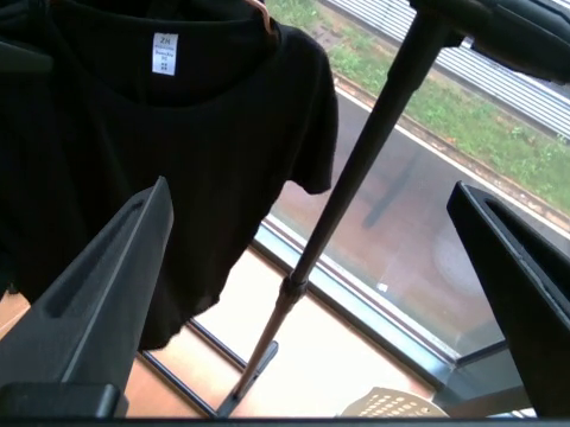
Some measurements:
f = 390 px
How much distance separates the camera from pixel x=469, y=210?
approx. 139 mm
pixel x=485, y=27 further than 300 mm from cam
no
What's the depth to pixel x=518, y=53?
approx. 161 mm
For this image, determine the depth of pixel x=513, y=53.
approx. 162 mm
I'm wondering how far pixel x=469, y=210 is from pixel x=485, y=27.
approx. 82 mm
